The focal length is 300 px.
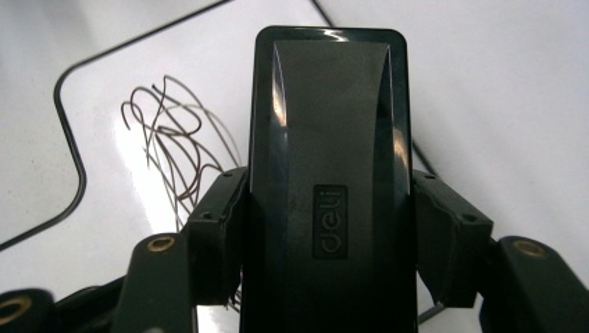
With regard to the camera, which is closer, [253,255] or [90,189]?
[253,255]

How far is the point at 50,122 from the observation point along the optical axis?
169mm

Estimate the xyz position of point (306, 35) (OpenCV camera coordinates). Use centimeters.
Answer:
(0.3, -3.6, 8.4)

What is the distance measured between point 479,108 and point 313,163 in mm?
136

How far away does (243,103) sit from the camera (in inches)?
6.52

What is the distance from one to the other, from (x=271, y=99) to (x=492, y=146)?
0.137 meters

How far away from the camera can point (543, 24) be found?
0.179 metres

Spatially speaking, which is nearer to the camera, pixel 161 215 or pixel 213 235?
pixel 213 235

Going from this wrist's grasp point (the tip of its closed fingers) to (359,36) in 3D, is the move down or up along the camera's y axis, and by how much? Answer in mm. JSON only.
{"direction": "up", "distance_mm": 43}

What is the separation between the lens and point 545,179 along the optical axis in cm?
15.5

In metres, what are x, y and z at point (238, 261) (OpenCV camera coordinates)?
(-0.013, 0.023, 0.072)

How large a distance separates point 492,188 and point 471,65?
0.072 metres

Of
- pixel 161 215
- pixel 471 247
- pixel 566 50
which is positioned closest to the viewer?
pixel 471 247

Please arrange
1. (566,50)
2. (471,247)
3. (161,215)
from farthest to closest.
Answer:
(566,50) → (161,215) → (471,247)

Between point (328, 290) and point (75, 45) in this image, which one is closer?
point (328, 290)

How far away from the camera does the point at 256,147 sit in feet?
0.261

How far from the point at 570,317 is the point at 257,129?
0.231ft

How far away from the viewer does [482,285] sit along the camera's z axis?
0.206 feet

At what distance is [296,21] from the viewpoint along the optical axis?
18.0 centimetres

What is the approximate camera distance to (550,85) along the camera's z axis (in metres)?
0.169

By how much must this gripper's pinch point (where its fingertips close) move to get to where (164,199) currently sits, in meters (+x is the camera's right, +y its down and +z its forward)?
(-0.074, 0.010, 0.040)

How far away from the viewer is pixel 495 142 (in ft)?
0.525

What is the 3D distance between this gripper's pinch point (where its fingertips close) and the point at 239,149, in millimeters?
61

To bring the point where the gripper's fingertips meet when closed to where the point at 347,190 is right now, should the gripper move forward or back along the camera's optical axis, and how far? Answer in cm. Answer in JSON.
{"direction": "back", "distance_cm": 3.7}

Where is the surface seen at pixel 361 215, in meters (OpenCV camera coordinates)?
(0.017, 0.012, 0.074)

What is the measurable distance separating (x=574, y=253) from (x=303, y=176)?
15.5cm
